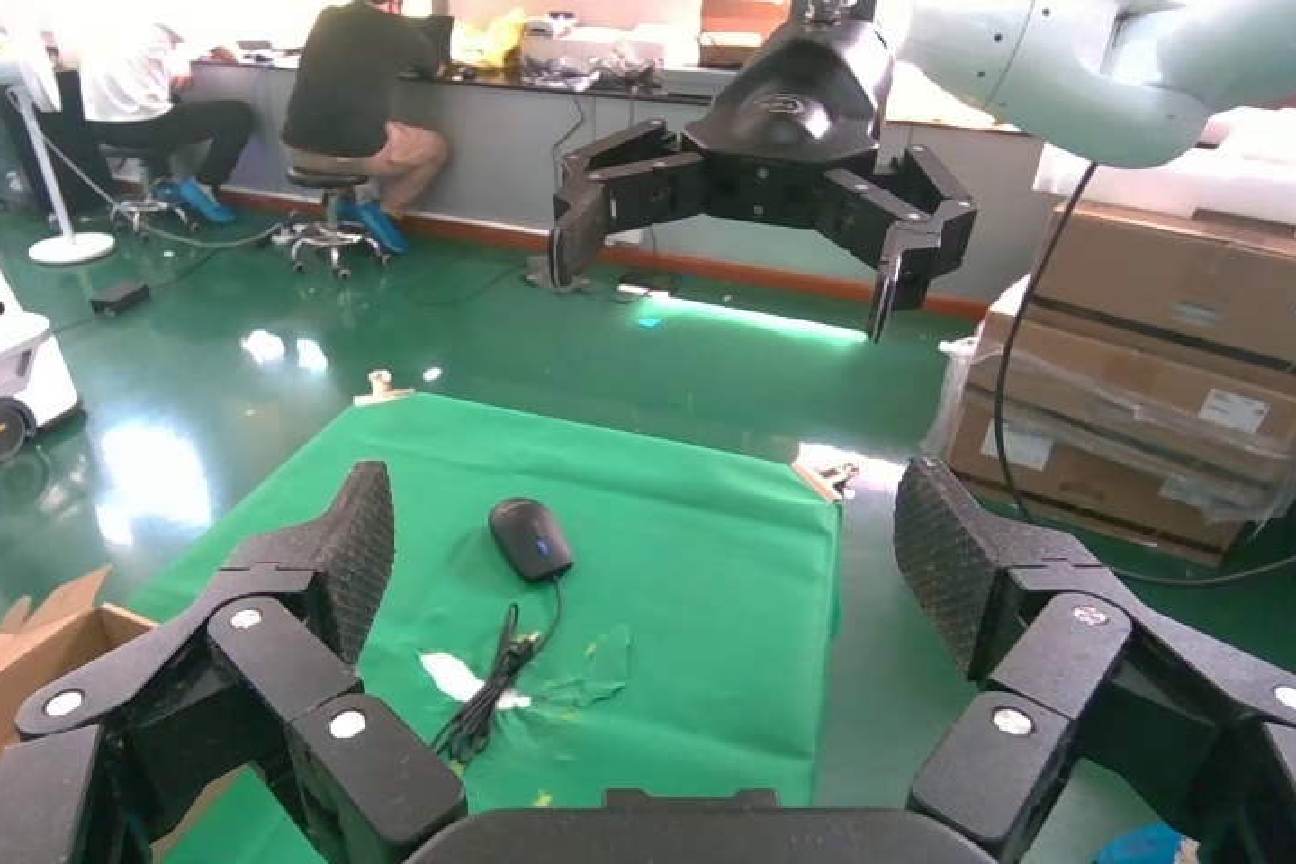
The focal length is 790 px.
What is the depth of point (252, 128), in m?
3.818
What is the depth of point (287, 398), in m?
2.542
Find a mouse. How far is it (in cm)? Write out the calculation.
Position in the image: (528, 537)
Opposite edges: (501, 553), (559, 524)
Span in pixels = √((559 - 501)² + (553 - 524)²) = 65 px
True span ≈ 6.1 cm
Depth = focal length · true span / span in pixels = 790 · 6.1 / 65 = 74.1 cm
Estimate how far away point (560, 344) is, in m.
2.867
